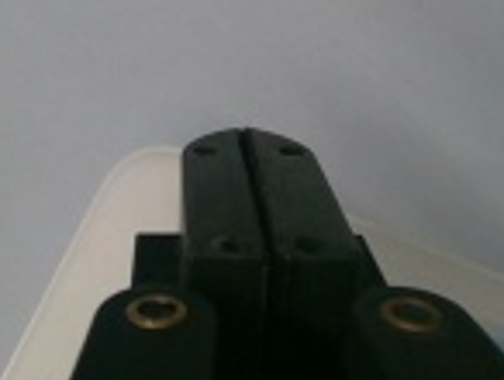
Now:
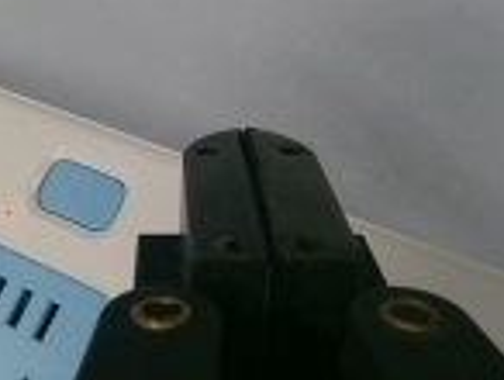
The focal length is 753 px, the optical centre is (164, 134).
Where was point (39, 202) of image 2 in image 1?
out of view
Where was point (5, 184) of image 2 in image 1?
hidden
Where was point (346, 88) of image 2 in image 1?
out of view
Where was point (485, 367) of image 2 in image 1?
on the gripper
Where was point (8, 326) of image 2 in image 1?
out of view
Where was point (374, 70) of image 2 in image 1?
out of view
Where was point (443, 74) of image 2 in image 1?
out of view
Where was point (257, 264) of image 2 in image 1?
on the gripper
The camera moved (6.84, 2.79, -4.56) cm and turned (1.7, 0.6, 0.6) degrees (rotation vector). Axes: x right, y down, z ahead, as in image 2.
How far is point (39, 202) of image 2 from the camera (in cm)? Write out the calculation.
Match in image 1: out of view, so can't triangulate
Depth ≈ 15.4 cm
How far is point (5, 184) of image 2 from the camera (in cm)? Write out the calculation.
Match in image 1: hidden, so can't triangulate
Depth ≈ 15.8 cm
